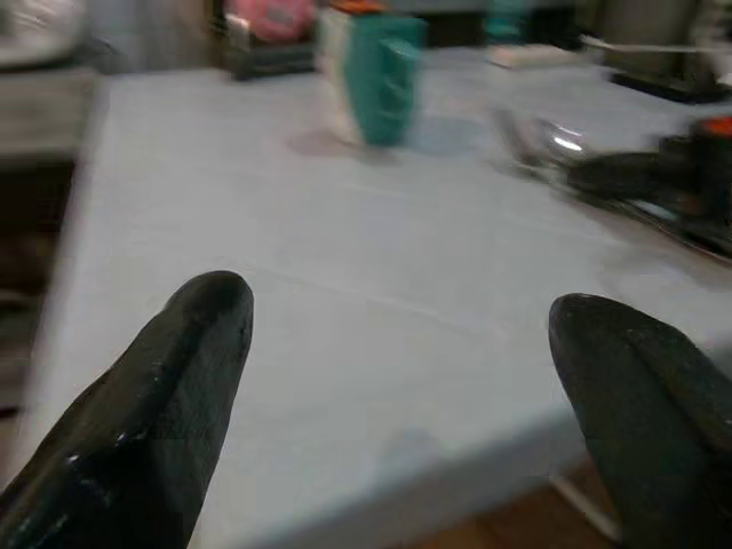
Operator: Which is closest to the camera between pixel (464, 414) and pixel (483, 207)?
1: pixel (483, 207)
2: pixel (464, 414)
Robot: 2
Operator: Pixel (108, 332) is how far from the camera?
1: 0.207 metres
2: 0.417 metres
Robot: 1
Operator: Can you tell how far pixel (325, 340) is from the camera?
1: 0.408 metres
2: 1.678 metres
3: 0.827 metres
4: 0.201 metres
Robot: 4
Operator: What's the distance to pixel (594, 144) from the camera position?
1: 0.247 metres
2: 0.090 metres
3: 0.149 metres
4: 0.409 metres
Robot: 4
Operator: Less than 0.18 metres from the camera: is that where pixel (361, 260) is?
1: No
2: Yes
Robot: 1
